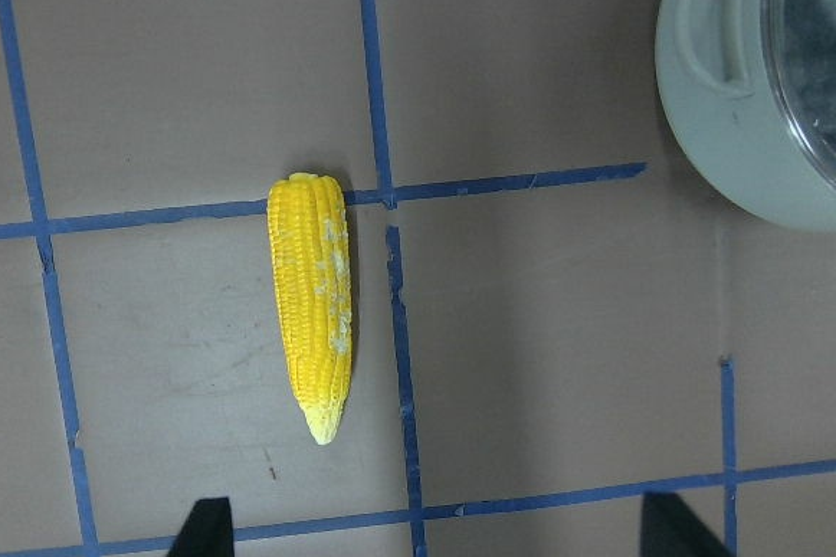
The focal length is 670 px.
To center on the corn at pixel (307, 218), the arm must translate left.
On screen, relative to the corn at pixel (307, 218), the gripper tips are lower.
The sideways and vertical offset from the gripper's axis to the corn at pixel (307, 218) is 0.059 m left and 0.063 m up.
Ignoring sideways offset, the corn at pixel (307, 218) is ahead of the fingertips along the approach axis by 0.278 m.
